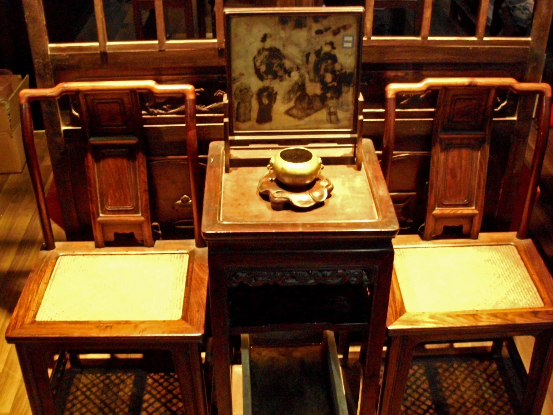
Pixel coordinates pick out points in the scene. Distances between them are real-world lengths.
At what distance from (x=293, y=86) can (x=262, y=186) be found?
31cm

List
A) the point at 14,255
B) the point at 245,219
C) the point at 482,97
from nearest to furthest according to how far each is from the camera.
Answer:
the point at 245,219 → the point at 482,97 → the point at 14,255

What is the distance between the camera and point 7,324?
8.76ft

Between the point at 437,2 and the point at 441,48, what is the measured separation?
0.50 feet

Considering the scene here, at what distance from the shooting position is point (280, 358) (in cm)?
229

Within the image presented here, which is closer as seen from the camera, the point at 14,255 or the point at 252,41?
the point at 252,41

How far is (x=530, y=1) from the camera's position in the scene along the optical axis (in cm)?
254

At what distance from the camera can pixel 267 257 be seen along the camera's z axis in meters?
1.68

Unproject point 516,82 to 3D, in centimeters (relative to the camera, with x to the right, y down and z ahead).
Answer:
(71, -37, 201)

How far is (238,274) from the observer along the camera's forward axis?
1.71 meters

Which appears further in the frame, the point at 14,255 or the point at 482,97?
the point at 14,255

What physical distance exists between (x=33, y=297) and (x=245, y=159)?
72 centimetres

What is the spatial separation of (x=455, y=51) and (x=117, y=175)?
112 cm

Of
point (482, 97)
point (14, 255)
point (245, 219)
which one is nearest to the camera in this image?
point (245, 219)

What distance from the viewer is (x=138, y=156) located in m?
2.08

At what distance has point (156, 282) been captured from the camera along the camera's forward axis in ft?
6.62

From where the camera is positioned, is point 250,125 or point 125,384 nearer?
point 250,125

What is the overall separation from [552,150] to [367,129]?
1973 mm

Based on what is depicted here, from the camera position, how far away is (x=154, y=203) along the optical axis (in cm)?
228

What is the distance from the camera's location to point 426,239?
2179mm

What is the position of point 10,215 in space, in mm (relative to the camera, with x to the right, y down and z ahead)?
(-1263, 39, 3258)

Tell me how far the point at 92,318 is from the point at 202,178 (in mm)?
617

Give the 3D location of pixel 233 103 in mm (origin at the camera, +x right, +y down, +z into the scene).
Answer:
(-118, -287, 1882)
